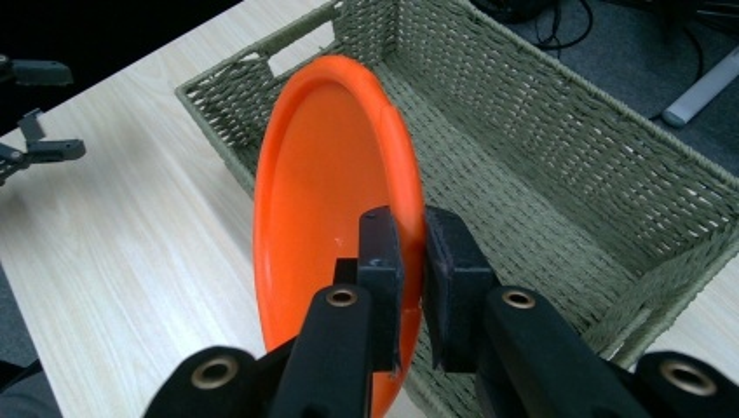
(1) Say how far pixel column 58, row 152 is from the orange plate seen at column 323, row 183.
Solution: about 290 millimetres
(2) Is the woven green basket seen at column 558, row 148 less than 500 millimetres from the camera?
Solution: yes
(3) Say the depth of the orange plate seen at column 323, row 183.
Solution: about 203 millimetres
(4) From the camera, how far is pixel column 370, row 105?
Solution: about 114 millimetres
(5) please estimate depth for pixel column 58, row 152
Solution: about 338 millimetres
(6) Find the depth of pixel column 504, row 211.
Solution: about 385 millimetres
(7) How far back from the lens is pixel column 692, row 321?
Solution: about 333 millimetres
